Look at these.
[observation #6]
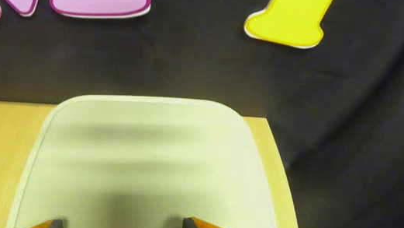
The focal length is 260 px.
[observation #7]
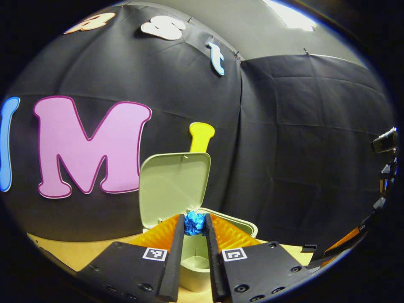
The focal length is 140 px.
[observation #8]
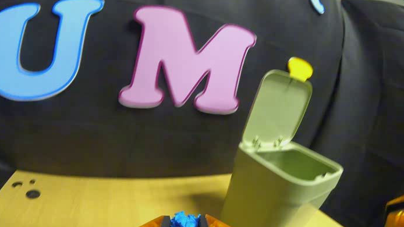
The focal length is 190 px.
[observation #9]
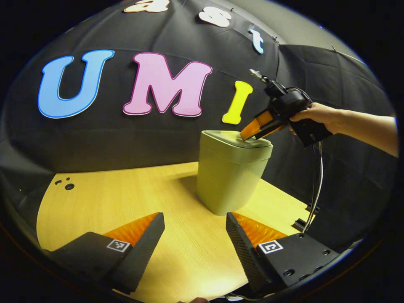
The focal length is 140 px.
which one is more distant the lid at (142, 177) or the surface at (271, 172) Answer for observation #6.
Measured from the camera, the farther of the lid at (142, 177) and the surface at (271, 172) is the surface at (271, 172).

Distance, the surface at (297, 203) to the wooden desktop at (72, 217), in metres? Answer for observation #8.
The surface at (297, 203) and the wooden desktop at (72, 217) sit about 0.526 metres from each other.

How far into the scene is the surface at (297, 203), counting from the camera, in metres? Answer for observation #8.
Seen from the camera, the surface at (297, 203) lies at a depth of 0.243 metres.

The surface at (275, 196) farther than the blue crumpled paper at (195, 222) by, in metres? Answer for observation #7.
The depth of the surface at (275, 196) exceeds that of the blue crumpled paper at (195, 222) by 0.603 metres.

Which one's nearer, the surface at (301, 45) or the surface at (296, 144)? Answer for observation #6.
Out of the surface at (301, 45) and the surface at (296, 144), closest to the camera is the surface at (301, 45).

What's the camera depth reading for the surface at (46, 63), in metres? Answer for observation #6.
From the lens, the surface at (46, 63) is about 0.410 metres away.

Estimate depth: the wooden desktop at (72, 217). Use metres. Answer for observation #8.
The depth of the wooden desktop at (72, 217) is 0.326 metres.

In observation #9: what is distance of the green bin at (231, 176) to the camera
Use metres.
The range from the camera to the green bin at (231, 176) is 0.361 metres.

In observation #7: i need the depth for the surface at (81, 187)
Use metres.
The surface at (81, 187) has a depth from the camera of 0.243 metres.

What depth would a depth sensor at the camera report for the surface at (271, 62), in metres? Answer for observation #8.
The camera sees the surface at (271, 62) at a depth of 0.558 metres.

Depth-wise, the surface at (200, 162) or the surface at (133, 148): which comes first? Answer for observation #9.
Checking the surface at (200, 162) against the surface at (133, 148), the one with less depth is the surface at (200, 162).

